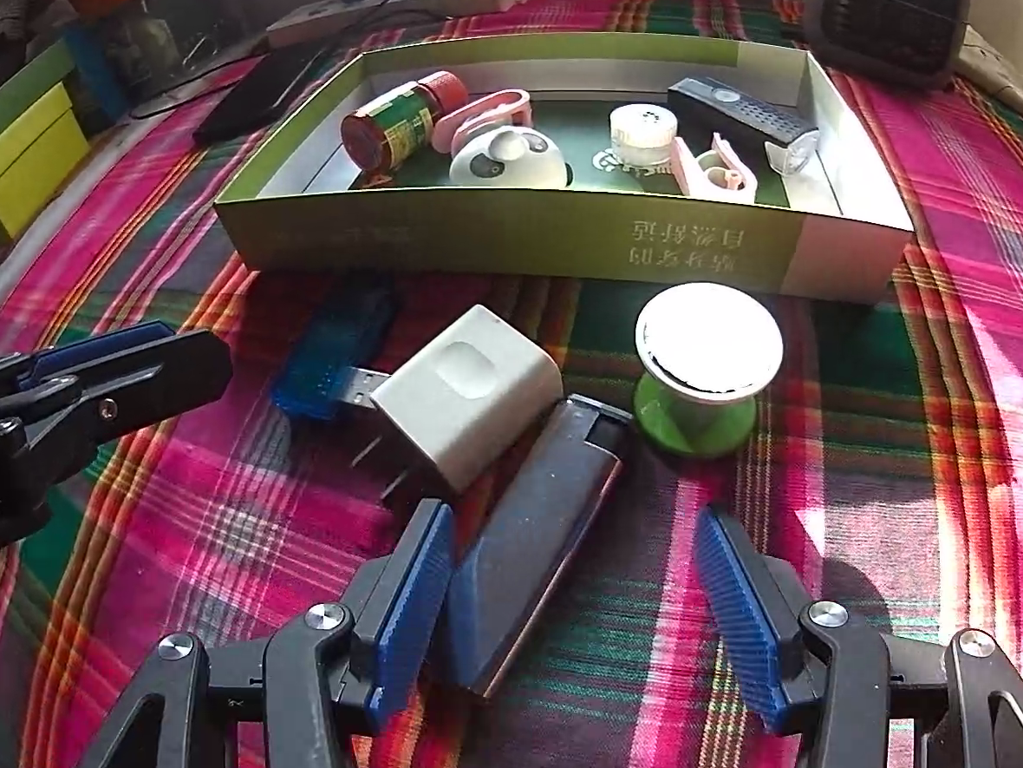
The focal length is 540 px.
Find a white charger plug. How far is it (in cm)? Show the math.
Position in the image: (466, 398)
Edge pixels: (412, 444), (528, 339)
Span in pixels = sqrt((528 - 412)**2 + (444 - 339)**2) = 156 px
Physical span ~ 3.8 cm
Depth = focal length * physical span / span in pixels = 540 * 3.8 / 156 = 13.2 cm
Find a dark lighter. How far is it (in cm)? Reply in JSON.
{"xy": [544, 541], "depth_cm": 11.2}
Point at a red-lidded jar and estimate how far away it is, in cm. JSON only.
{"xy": [399, 129], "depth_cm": 19.8}
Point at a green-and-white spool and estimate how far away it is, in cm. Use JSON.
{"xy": [705, 368], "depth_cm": 11.3}
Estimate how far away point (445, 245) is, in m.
0.164
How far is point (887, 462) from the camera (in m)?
0.128
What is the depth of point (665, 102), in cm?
23.8
